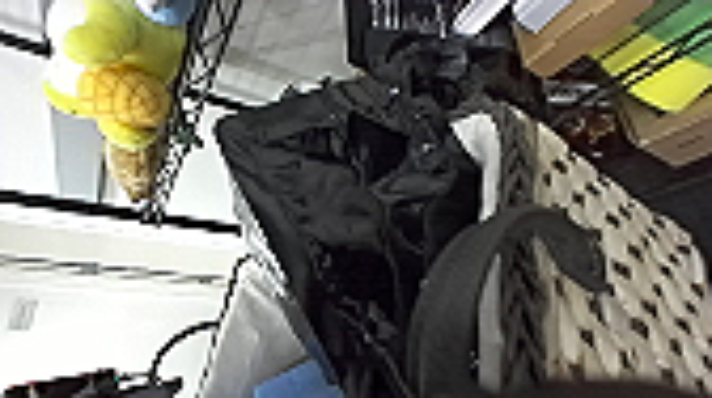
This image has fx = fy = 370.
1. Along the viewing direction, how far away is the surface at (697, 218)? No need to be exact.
The camera is 0.78 metres from the surface at (697, 218).
